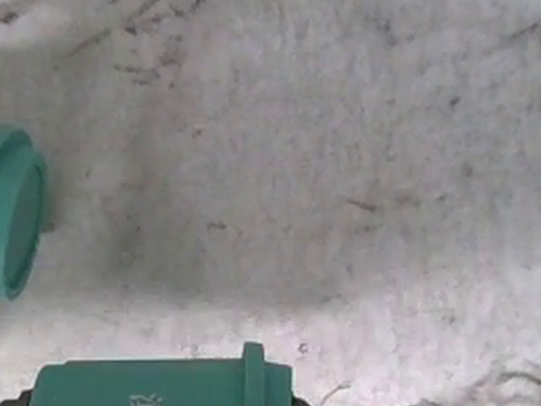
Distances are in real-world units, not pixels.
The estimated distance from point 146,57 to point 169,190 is 2.8 cm.
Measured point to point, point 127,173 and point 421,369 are 8.2 cm apart.
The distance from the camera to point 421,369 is 19.3 cm.
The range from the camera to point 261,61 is 18.0 cm.
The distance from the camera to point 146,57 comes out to 17.6 cm.
